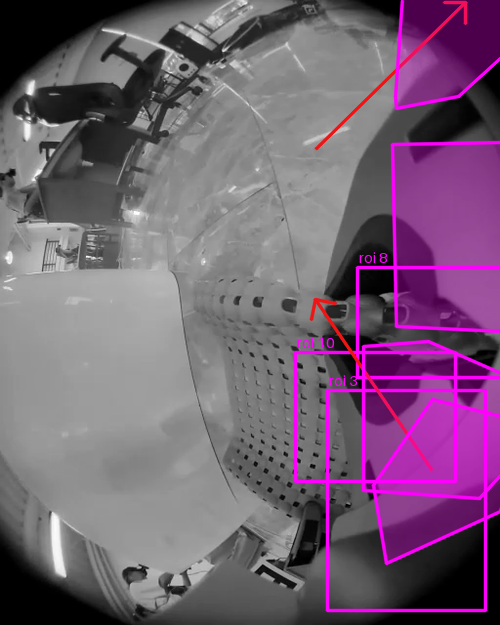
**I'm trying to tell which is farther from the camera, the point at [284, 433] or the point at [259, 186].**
The point at [259, 186]

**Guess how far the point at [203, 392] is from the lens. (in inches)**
14.6 inches

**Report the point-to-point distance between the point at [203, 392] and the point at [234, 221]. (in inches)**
16.3 inches

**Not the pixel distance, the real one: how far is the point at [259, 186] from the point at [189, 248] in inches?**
8.8 inches

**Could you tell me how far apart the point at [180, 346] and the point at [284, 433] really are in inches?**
13.0 inches

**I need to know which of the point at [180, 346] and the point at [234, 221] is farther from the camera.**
The point at [180, 346]

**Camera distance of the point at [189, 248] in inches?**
13.3 inches

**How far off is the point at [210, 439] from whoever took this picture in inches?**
15.9 inches

